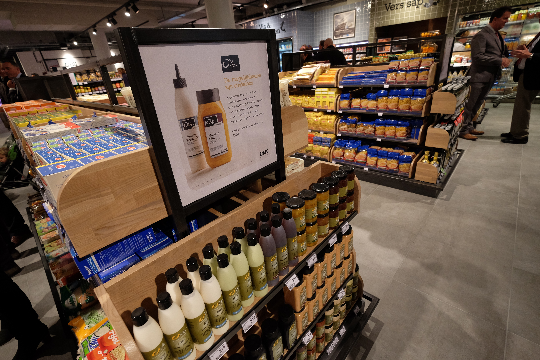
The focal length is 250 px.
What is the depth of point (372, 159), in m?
3.047
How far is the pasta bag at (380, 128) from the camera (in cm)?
296.6
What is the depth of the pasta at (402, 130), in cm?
280.9
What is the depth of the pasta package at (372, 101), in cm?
291.9
